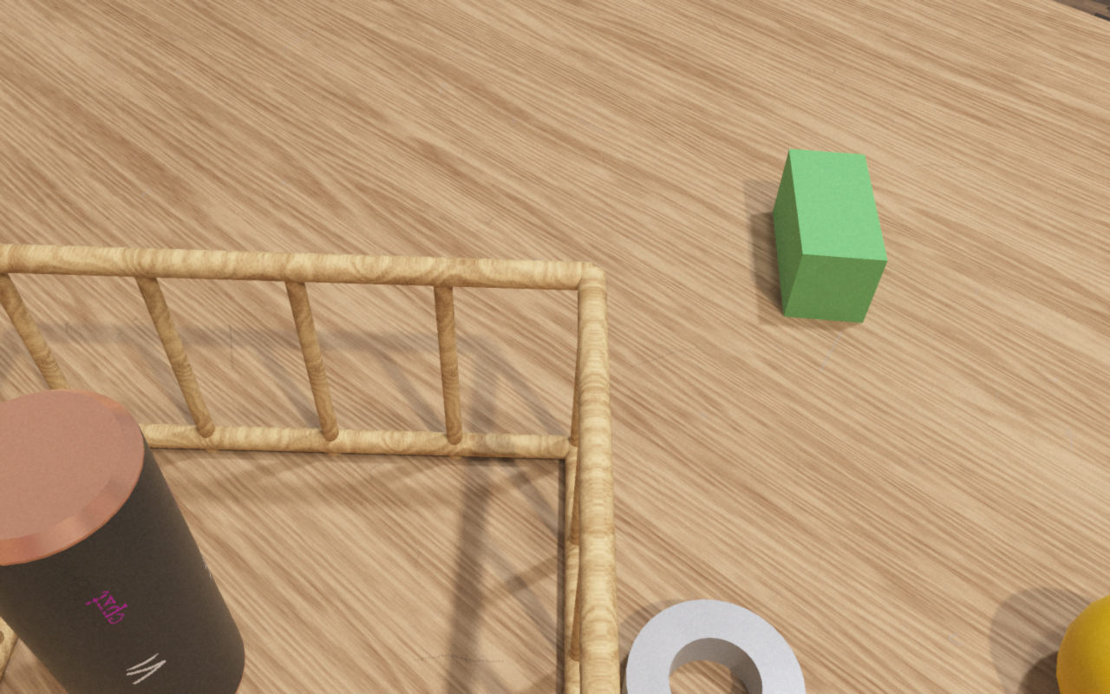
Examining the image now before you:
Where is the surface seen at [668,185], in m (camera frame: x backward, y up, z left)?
(-0.533, 0.090, -0.063)

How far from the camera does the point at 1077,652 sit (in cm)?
31.9

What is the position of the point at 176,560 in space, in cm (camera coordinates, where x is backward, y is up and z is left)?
(-27.2, -6.1, 10.7)

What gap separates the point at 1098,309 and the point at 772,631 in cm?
26.7

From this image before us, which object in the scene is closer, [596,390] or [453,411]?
[596,390]

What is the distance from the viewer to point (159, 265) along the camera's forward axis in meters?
0.322

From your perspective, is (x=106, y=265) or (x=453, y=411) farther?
(x=453, y=411)

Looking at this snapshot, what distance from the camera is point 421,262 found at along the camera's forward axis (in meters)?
0.324

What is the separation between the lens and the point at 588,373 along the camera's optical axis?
0.295m

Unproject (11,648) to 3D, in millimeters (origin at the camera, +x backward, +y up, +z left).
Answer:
(-339, -107, 192)

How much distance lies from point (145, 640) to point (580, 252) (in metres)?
0.289

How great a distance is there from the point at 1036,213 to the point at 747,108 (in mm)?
174

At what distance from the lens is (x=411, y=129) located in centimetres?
55.9

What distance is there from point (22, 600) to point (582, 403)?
0.157m

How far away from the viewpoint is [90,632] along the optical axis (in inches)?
10.14

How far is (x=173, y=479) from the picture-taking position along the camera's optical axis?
39.6 centimetres

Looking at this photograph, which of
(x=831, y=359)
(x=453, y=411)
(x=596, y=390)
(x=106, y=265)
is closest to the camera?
(x=596, y=390)

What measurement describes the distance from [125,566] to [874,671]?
0.257 meters

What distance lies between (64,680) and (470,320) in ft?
0.767

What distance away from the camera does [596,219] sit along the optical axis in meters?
0.512

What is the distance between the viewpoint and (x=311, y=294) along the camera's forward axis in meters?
0.468

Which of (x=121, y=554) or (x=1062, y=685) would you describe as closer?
(x=121, y=554)

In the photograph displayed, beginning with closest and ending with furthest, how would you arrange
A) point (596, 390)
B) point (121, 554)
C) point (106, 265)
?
point (121, 554) → point (596, 390) → point (106, 265)
